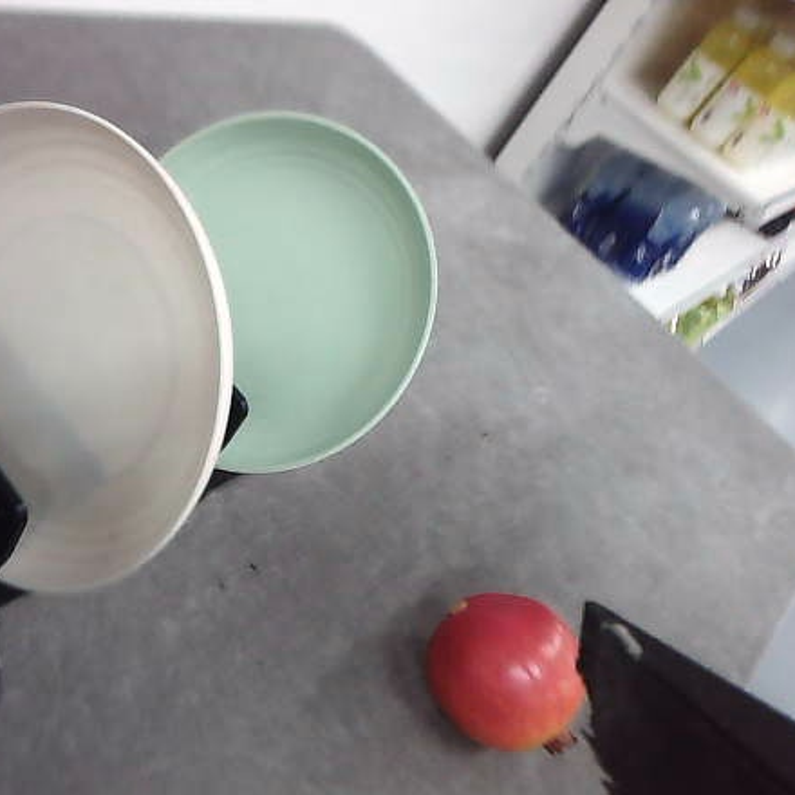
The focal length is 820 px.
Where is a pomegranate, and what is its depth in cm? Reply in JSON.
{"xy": [506, 667], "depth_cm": 44.7}
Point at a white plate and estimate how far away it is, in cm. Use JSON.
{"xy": [51, 342], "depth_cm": 39.6}
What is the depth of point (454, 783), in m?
0.463
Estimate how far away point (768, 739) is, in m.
0.089
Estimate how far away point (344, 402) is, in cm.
47.9
